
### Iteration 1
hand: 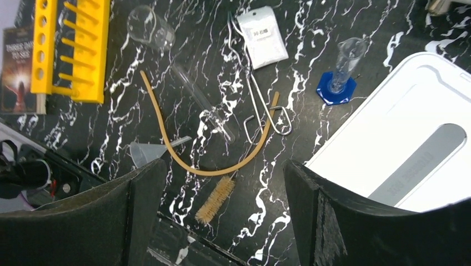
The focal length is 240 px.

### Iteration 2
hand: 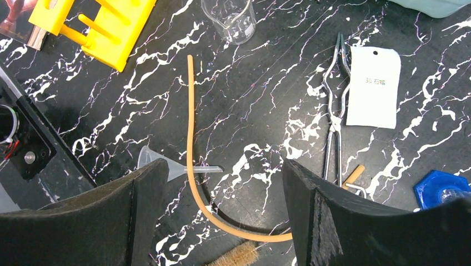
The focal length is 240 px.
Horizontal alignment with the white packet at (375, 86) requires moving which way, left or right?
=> Right.
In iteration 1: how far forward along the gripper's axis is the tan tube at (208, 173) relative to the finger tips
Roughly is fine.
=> Approx. 13cm.
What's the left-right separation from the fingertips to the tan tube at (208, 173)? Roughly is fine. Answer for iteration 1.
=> Left by 4cm.
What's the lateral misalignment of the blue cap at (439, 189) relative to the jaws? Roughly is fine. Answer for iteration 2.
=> Right by 23cm.
